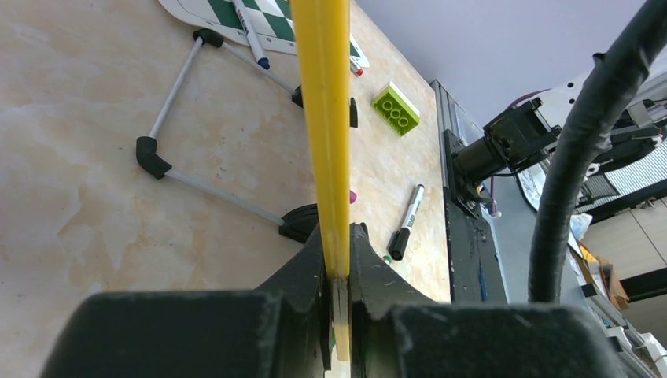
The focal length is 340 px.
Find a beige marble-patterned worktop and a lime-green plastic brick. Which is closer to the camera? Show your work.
Beige marble-patterned worktop: pixel (93, 158), depth: about 17.8 cm
Lime-green plastic brick: pixel (396, 108), depth: about 46.6 cm
Compare the depths: 17.8 < 46.6
Answer: beige marble-patterned worktop
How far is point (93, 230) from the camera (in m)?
0.162
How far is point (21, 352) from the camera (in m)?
0.126
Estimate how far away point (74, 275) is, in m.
0.148
